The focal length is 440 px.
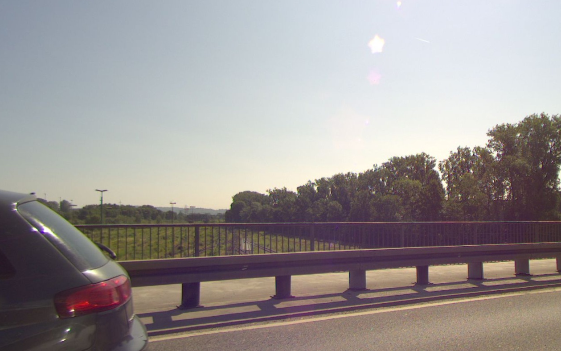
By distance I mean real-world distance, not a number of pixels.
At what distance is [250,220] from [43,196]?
6.74 metres

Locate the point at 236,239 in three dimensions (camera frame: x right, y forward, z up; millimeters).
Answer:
(-268, 2780, -384)

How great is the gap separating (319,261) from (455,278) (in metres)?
2.90

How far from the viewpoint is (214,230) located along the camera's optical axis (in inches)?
112

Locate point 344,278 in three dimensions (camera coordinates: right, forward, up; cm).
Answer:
(114, 768, -177)

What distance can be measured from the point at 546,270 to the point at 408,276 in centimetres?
329

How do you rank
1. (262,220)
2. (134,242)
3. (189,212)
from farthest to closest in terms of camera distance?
(262,220) → (189,212) → (134,242)

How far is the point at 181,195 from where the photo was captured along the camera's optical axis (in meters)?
2.66

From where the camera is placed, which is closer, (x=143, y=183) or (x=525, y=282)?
(x=143, y=183)

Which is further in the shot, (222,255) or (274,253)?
(274,253)

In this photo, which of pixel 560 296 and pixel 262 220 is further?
pixel 262 220

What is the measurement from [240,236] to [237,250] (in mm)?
87

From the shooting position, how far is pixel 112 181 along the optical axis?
2759 mm

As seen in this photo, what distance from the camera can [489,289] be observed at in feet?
22.6

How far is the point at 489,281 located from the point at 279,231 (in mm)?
4347

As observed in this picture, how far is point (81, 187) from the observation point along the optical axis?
2.54m

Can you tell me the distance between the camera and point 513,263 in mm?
8410

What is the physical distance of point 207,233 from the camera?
267cm

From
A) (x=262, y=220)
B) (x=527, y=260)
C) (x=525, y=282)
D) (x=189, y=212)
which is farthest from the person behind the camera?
(x=527, y=260)

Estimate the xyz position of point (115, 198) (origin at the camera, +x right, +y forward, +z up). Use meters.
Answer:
(-0.92, 2.63, -0.13)

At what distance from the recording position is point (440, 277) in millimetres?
7571

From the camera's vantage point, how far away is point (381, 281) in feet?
23.9

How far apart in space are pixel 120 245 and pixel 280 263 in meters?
3.95
